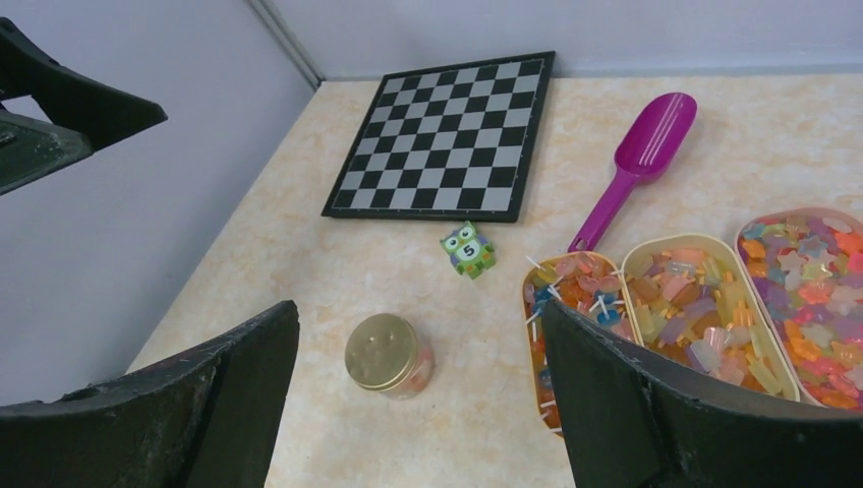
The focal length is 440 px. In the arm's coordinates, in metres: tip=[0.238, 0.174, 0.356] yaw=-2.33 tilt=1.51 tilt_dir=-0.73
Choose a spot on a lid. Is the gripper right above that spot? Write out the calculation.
Lid: at (382, 348)
Spot straight below the gripper: (566, 472)
Error right in the image ≈ -0.162 m
Error up in the image ≈ 0.121 m
Image right, in the arm's axes = (cos(yaw), sin(yaw)) = (cos(-2.33), sin(-2.33)) = (-0.688, -0.725)
Image up, in the arm's axes = (-sin(yaw), cos(yaw)) = (0.725, -0.688)
Move = error right * image right + error up * image up = -0.162 * (-0.688, -0.725) + 0.121 * (0.725, -0.688) = (0.199, 0.034) m
New position = tip + move = (0.238, 0.174) + (0.199, 0.034) = (0.437, 0.208) m
Distance to move = sqrt(0.199^2 + 0.034^2) = 0.202 m
Lined up (within 0.02 m)? 0.202 >= 0.02, so no
